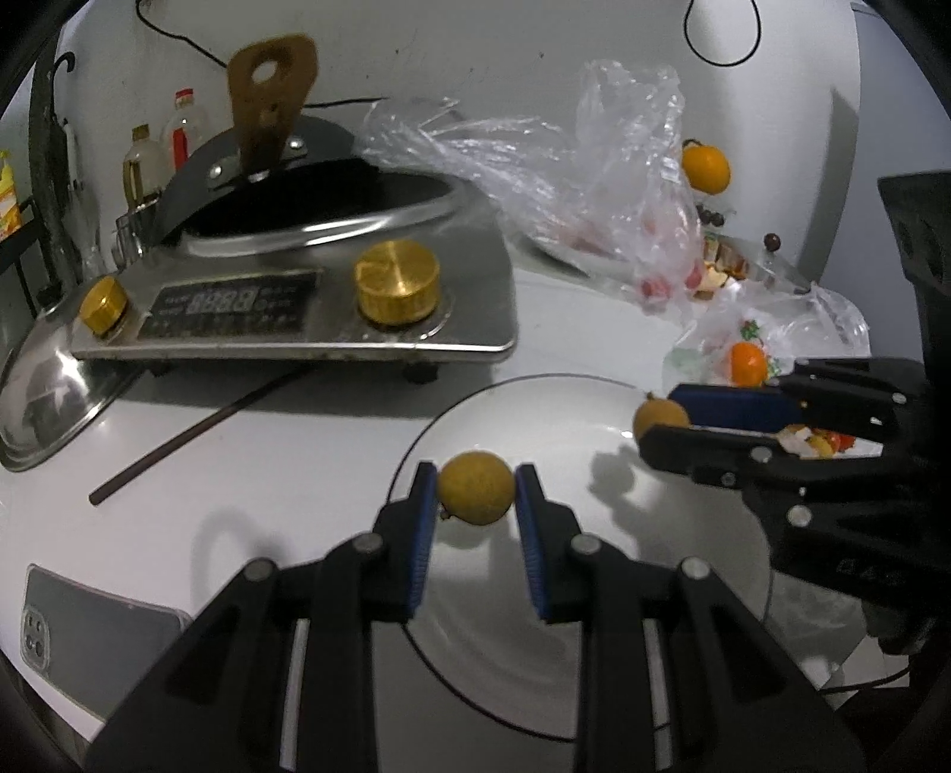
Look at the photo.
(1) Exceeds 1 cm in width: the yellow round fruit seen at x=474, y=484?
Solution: Yes
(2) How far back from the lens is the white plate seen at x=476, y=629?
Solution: 11.5 cm
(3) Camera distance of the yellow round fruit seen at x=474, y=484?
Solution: 10.5 cm
